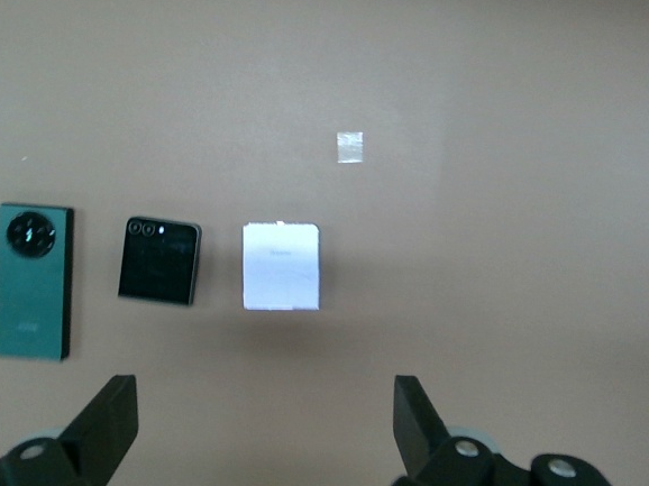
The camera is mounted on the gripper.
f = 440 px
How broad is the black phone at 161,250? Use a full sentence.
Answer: The width of the black phone at 161,250 is 7.4 cm.
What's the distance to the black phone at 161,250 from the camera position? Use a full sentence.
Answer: Measured from the camera, the black phone at 161,250 is 42.6 cm away.
